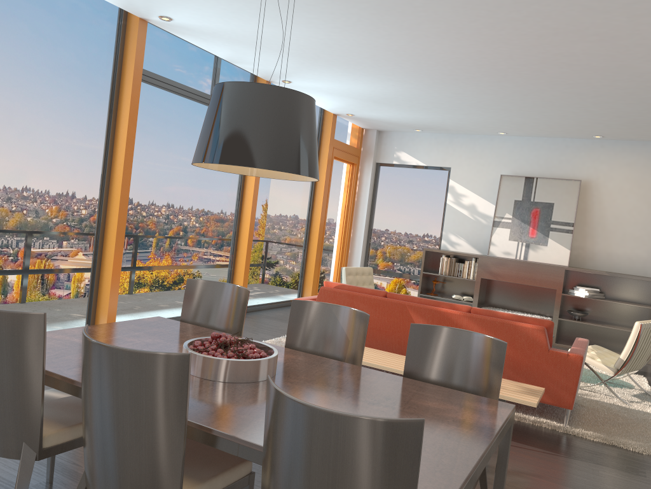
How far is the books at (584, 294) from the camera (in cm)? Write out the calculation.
Edge pixels: (568, 292), (605, 296)
Actual span ≈ 54.4 cm
Span in pixels = sqrt((605 - 568)^2 + (296 - 292)^2) = 37 px
Focal length ≈ 560 px
Depth = focal length * actual span / span in pixels = 560 * 54.4 / 37 = 823.4 cm
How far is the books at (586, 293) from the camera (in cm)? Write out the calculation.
Edge pixels: (568, 290), (604, 298)
Actual span ≈ 52.9 cm
Span in pixels = sqrt((604 - 568)^2 + (298 - 290)^2) = 37 px
Depth = focal length * actual span / span in pixels = 560 * 52.9 / 37 = 800.6 cm
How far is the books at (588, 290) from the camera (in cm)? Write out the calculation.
Edge pixels: (573, 288), (600, 291)
Actual span ≈ 39.8 cm
Span in pixels = sqrt((600 - 573)^2 + (291 - 288)^2) = 27 px
Depth = focal length * actual span / span in pixels = 560 * 39.8 / 27 = 825.5 cm
